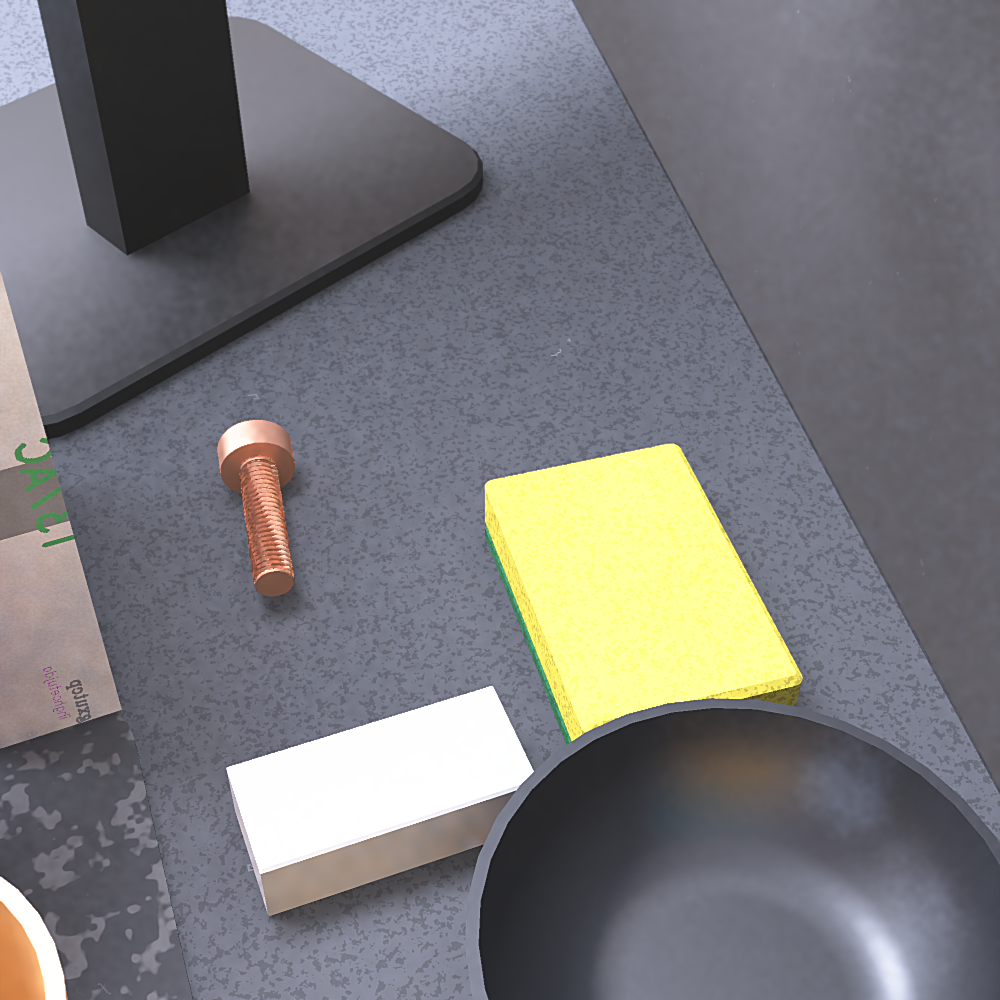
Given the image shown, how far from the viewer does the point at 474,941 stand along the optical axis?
34.6 centimetres

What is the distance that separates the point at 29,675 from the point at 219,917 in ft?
0.259

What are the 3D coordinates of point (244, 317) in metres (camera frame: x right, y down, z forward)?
(-0.087, -0.062, 0.533)

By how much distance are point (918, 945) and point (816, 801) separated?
42 mm

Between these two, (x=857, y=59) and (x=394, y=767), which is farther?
(x=857, y=59)

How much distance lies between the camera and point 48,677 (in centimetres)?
40.5

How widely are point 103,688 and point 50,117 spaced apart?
0.289 metres

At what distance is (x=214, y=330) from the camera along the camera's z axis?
52.7 centimetres

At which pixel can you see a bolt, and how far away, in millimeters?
[260, 483], 467 millimeters

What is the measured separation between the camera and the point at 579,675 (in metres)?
0.410

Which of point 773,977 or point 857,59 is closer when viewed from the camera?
point 773,977

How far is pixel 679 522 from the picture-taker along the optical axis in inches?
17.63

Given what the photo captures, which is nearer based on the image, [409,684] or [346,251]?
[409,684]

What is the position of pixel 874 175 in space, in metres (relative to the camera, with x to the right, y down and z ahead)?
(0.183, -0.159, 0.766)

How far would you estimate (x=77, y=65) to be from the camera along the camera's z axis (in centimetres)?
50.4

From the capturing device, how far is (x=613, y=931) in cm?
38.1

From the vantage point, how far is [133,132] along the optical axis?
20.70 inches

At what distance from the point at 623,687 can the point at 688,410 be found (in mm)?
137
